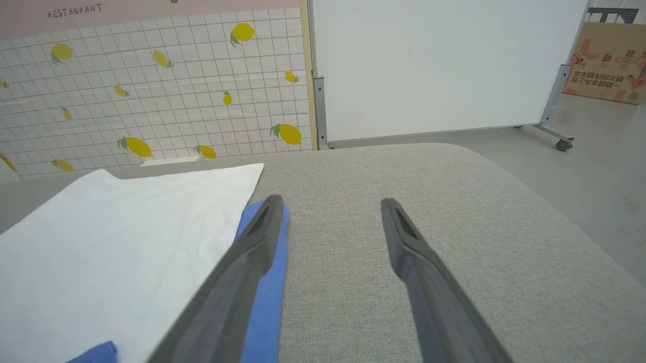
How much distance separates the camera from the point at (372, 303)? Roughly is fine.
0.21 m
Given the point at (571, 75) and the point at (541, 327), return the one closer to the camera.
the point at (541, 327)
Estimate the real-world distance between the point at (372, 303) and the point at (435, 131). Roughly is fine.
1.16 m
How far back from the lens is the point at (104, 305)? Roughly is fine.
0.22 m
